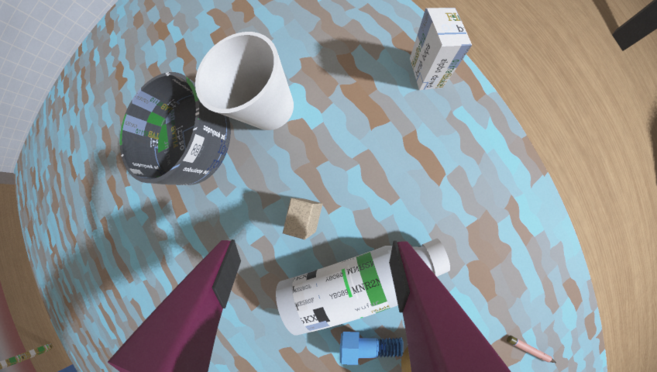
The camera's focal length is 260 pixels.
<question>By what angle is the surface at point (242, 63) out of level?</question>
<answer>83 degrees</answer>
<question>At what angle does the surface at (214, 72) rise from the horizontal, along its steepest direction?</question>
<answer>83 degrees</answer>
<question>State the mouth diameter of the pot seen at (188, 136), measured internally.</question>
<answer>10 cm</answer>
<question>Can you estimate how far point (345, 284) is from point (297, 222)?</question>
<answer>6 cm</answer>
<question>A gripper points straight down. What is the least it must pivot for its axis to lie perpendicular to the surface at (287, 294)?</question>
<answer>44 degrees</answer>
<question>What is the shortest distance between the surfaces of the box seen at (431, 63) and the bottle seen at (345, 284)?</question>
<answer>14 cm</answer>
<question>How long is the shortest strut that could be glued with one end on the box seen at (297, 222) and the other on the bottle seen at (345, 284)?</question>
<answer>3 cm</answer>
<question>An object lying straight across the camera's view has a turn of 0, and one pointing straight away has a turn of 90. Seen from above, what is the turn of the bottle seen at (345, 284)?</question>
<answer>21 degrees</answer>
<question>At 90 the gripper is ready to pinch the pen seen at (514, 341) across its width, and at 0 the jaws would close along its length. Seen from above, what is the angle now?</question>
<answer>33 degrees</answer>
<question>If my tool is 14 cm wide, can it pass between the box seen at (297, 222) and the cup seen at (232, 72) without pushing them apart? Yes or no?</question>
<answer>No</answer>
